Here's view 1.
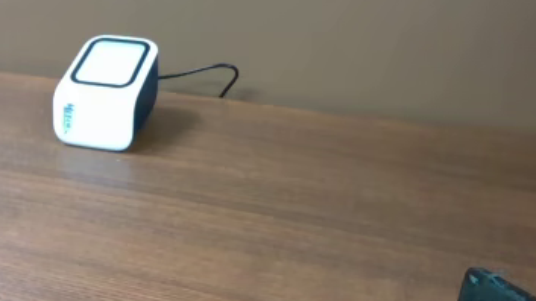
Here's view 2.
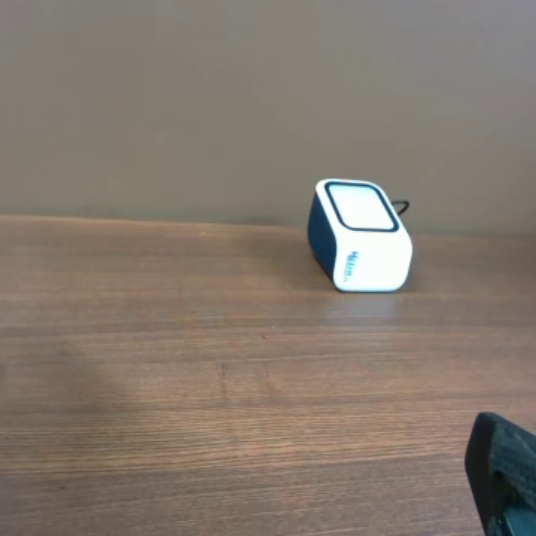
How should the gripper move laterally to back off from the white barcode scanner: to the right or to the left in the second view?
Left
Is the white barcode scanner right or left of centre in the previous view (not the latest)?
Left
